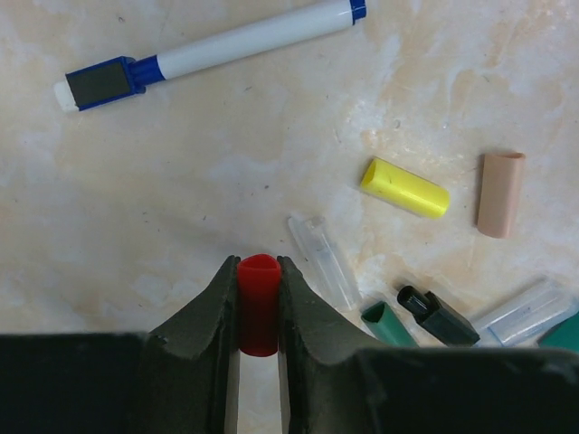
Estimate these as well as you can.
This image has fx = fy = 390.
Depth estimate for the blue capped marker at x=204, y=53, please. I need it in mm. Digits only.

131

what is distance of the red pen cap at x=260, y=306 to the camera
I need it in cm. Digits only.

11.5

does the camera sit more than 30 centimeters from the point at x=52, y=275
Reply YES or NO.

NO.

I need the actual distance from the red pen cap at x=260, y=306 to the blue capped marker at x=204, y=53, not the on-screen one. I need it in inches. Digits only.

3.4

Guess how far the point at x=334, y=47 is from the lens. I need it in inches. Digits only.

5.4

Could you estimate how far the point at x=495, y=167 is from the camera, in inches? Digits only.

5.7

